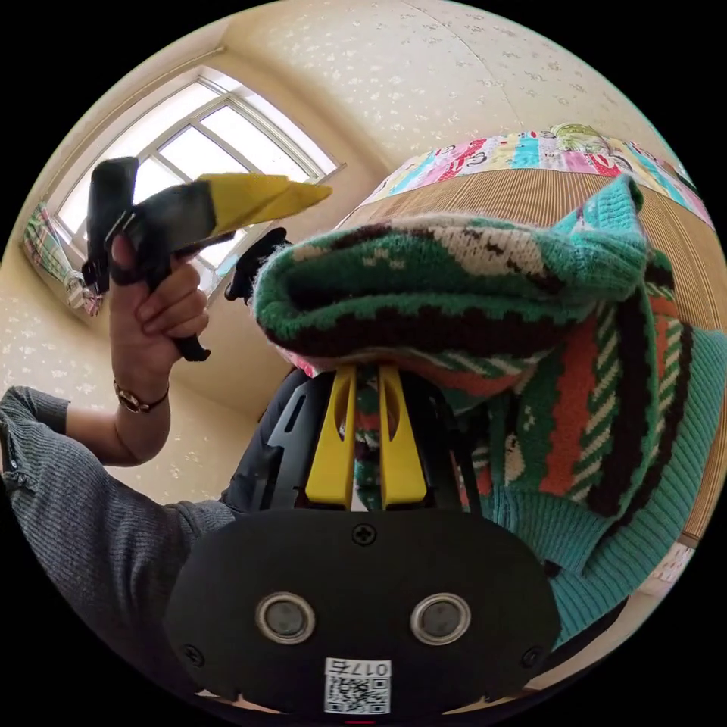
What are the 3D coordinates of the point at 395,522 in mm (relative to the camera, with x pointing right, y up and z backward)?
(9, -39, -46)

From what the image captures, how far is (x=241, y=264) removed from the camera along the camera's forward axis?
85.7 cm

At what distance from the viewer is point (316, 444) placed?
0.07 meters

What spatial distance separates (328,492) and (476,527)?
4.5cm

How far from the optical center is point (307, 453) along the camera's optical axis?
7.0 cm

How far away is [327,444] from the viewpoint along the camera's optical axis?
0.243 ft

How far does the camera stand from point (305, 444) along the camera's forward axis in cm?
7.4

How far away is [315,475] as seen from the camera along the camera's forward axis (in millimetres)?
64

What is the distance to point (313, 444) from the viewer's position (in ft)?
0.24

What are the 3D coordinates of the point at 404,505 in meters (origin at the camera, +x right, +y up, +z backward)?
(0.014, -0.043, -0.059)

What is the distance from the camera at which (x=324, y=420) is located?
0.08 m

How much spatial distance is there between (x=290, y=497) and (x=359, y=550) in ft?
0.09

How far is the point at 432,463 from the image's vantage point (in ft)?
0.22

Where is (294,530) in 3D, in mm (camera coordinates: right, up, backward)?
(-17, -41, -44)
